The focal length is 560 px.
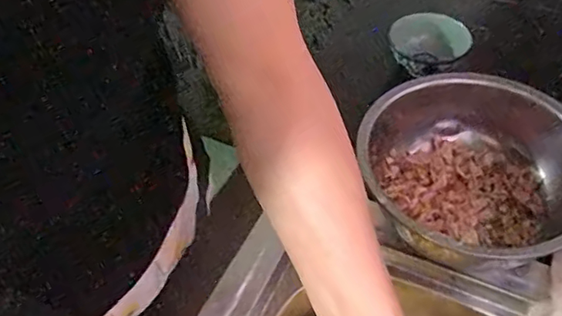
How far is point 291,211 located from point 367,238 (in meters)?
0.056

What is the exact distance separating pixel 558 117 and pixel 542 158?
5.0cm

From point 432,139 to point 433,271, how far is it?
0.167m

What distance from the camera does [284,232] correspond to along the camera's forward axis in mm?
403

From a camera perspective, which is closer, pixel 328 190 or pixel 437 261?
pixel 328 190

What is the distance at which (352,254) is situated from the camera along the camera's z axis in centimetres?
38.3

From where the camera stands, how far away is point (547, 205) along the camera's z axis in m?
0.616

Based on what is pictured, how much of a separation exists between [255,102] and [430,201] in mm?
289

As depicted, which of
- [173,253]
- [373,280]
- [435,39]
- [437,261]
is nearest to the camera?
[373,280]

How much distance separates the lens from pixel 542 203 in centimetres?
62.1

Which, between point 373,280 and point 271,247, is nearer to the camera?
point 373,280

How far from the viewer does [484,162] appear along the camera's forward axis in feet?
2.183

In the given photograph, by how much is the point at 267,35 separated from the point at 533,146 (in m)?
0.399

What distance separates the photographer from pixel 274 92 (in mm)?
392

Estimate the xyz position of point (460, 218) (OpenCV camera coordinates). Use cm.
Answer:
(19.4, 6.5, 59.8)

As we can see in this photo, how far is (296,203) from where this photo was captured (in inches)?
15.51

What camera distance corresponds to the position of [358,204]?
15.53 inches

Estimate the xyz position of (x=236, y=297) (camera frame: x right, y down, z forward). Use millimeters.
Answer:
(-46, 142, 570)

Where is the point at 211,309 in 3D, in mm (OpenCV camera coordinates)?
(-70, 153, 564)

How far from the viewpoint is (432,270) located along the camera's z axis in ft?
1.957

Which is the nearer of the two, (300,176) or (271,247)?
(300,176)

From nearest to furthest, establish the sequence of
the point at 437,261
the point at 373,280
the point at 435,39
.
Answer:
the point at 373,280 < the point at 437,261 < the point at 435,39

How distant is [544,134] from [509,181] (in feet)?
0.222
